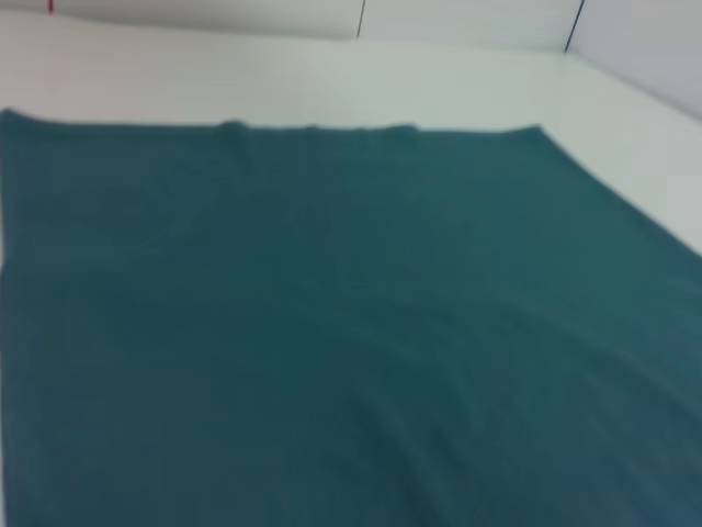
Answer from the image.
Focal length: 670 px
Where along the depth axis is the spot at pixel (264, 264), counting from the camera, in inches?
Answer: 17.0
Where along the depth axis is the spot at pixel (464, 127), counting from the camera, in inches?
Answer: 28.3
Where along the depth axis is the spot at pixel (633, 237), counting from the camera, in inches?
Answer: 22.2
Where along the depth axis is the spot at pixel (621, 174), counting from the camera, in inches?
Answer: 27.2
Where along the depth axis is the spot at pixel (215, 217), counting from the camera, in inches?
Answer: 18.4
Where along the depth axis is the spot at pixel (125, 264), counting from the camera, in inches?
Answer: 15.9
